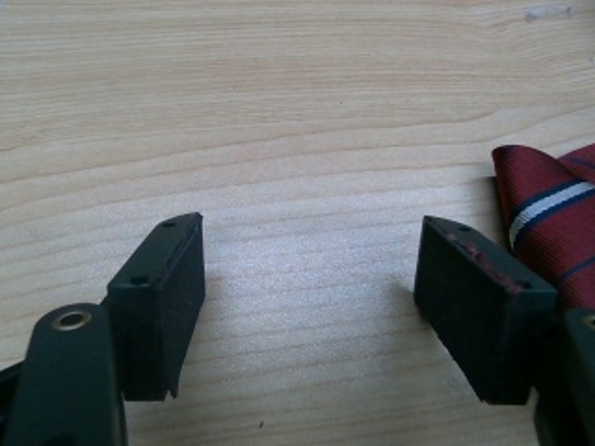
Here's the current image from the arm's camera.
Between the spot at (56, 257) and the spot at (581, 136), the object deeper in the scene is the spot at (581, 136).
Between the spot at (225, 417) and the spot at (337, 184), the object deeper in the scene is the spot at (337, 184).
Between the spot at (160, 391) and the spot at (341, 147), the object deeper in the scene is the spot at (341, 147).
In this image, the depth of the spot at (220, 209) is roughly 12.1 centimetres.
The distance from the spot at (160, 391) to the spot at (56, 257) is 6.3 centimetres.
The estimated distance from the spot at (225, 417) to the spot at (220, 209) is 5.7 centimetres.
